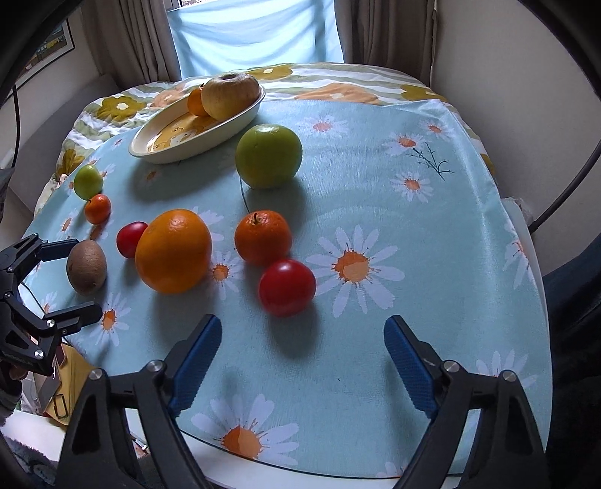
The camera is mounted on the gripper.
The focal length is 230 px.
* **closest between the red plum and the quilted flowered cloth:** The red plum.
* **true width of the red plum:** 30 mm.
